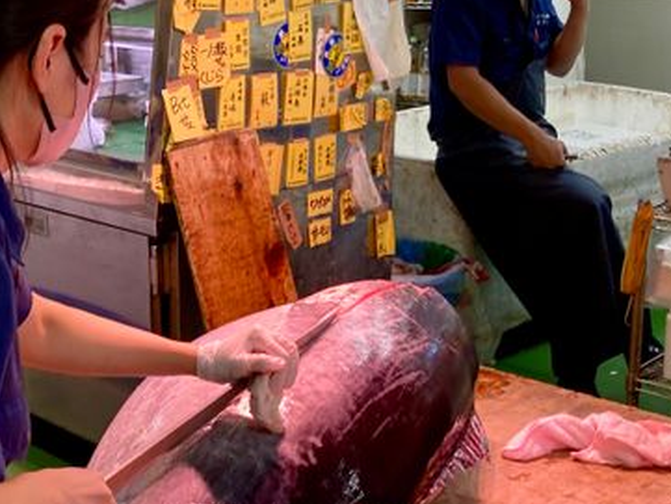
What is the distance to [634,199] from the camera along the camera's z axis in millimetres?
5500

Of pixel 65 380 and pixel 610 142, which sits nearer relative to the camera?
pixel 65 380

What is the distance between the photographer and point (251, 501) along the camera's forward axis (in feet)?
6.46

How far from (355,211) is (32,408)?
1.33 meters

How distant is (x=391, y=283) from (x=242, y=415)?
696 millimetres

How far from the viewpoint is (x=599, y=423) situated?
2.84 meters

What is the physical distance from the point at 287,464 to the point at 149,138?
1.72m

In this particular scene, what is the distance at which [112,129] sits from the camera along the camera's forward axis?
4130 millimetres

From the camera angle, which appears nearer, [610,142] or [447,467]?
[447,467]

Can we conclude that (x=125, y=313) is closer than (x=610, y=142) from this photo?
Yes

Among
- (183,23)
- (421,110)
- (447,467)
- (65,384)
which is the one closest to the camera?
(447,467)

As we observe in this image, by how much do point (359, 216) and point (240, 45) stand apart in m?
0.91

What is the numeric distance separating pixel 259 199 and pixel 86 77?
2.41 m

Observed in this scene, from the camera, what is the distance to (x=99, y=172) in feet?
12.6

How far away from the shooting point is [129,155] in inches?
151

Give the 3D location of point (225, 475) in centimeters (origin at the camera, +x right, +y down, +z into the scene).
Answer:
(-18, 36, 199)

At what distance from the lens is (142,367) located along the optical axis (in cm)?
197

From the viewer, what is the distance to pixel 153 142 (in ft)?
11.7

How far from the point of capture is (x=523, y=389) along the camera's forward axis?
314cm

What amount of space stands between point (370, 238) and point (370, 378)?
7.07 ft

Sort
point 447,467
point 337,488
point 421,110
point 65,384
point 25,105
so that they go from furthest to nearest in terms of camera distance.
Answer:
1. point 421,110
2. point 65,384
3. point 447,467
4. point 337,488
5. point 25,105

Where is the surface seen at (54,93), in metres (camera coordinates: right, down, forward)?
(-0.31, -0.18, 1.36)

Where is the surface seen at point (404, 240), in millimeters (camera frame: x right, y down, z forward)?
(266, -43, 4963)
